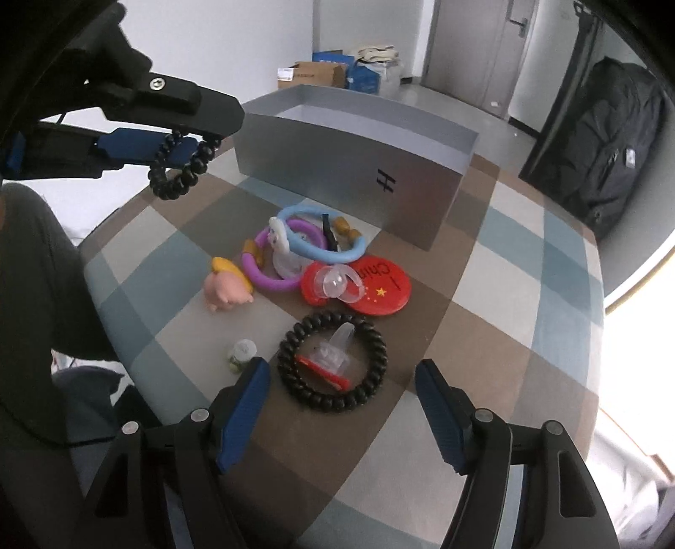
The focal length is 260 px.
Prompt: Depth estimate for the grey box located at <359, 158>, please.
Response: 14.5 centimeters.

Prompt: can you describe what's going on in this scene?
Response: a robot gripper is facing a table with a checked cloth, where a few small toys, rings and pacifier-like bits are scattered near a grey box. another robot arm reaches in from the upper left with a black coiled band hanging from it. behind the table there's a door, some boxes on the floor and a black bag by the wall.

Prompt: how far away is the grey box located at <359, 158> from point <413, 266>
Response: 7.4 centimeters.

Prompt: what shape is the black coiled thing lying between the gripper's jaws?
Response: a round ring

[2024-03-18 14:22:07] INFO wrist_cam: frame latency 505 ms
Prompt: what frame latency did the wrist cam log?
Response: 505 ms

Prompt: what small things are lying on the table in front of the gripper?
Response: coiled hair tie, rings, pacifiers, small pink toy, red disc

